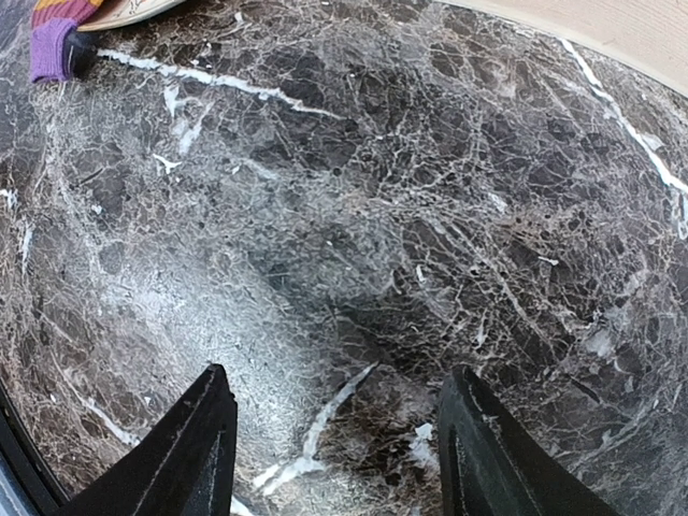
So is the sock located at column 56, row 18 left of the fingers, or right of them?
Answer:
left
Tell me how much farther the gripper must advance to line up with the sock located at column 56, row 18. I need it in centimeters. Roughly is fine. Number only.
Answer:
15
